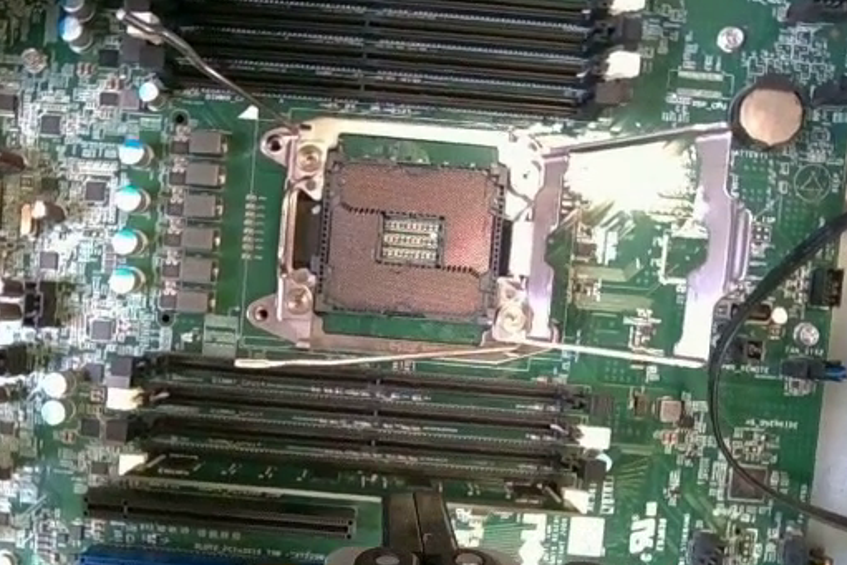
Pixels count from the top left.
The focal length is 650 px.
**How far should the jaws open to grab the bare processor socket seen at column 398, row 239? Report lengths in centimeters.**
I'd say 5.7 cm.

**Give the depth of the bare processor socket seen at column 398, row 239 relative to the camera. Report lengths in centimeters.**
Estimated at 21.5 cm.

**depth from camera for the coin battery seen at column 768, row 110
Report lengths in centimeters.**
The camera is 20.8 cm from the coin battery seen at column 768, row 110.

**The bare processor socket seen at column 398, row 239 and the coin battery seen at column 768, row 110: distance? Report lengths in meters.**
I'd say 0.126 m.

